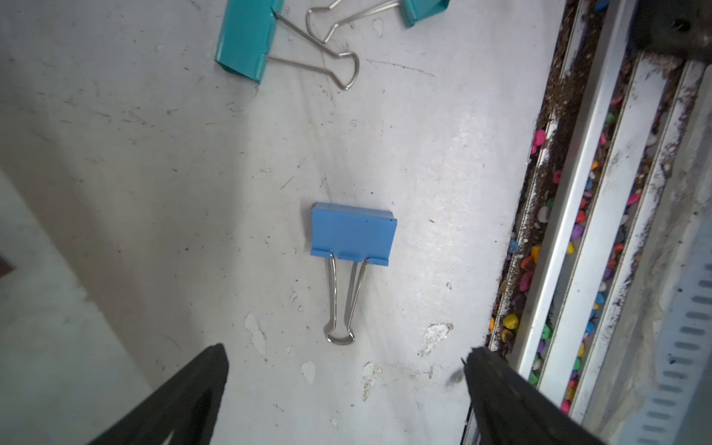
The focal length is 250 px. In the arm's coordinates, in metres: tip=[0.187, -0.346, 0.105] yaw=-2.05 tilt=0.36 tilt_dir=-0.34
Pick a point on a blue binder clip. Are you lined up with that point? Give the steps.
Blue binder clip: pixel (352, 235)
Spot straight below the gripper: (357, 281)
Error right in the image ≈ -0.002 m
Error up in the image ≈ 0.035 m
Image right, in the arm's axes = (cos(yaw), sin(yaw)) = (cos(-2.05), sin(-2.05)) = (-0.461, -0.887)
Image up, in the arm's axes = (-sin(yaw), cos(yaw)) = (0.887, -0.461)
Move = error right · image right + error up · image up = -0.002 · (-0.461, -0.887) + 0.035 · (0.887, -0.461) = (0.032, -0.014) m
New position = tip + move = (0.187, -0.346) + (0.032, -0.014) = (0.219, -0.360) m
Distance to move = √(0.032² + (-0.014)²) = 0.035 m
Lined up (within 0.02 m)? 0.035 ≥ 0.02, so no
